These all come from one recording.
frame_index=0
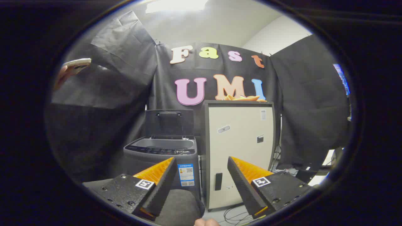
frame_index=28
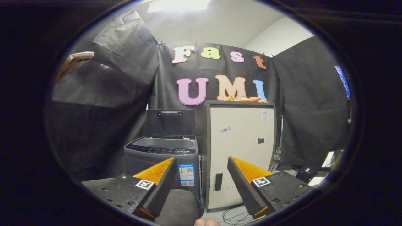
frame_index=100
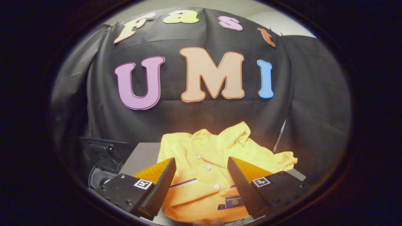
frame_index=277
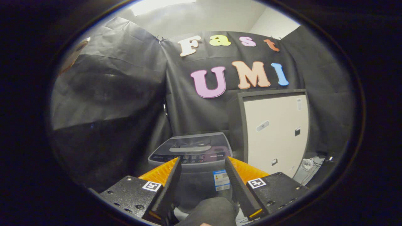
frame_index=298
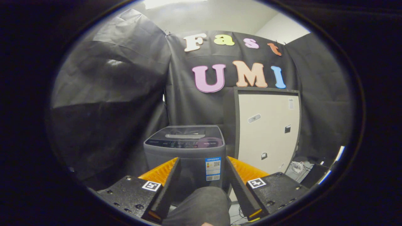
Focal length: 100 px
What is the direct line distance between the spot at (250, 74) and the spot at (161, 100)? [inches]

22.2

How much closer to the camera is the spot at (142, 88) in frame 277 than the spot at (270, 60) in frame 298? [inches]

7.6

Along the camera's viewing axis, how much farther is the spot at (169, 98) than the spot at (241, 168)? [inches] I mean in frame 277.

13.3

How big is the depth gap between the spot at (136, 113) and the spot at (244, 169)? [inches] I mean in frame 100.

14.7

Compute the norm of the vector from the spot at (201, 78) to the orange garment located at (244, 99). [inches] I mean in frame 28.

25.2

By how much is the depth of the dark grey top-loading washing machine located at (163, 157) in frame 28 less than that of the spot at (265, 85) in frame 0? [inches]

25.7

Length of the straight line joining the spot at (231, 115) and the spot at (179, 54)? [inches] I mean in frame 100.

18.4

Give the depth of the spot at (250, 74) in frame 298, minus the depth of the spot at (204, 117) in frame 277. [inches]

4.1

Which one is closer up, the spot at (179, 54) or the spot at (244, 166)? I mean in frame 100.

spot at (244, 166)

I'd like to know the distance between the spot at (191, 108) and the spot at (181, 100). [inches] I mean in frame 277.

2.3

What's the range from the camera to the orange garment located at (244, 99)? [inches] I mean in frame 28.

16.8

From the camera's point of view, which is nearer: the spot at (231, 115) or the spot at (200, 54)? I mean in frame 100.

spot at (200, 54)

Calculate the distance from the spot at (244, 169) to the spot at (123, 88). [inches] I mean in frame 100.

24.4

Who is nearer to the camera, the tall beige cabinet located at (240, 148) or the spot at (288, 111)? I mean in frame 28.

tall beige cabinet located at (240, 148)

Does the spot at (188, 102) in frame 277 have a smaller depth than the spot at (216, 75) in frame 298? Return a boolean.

true

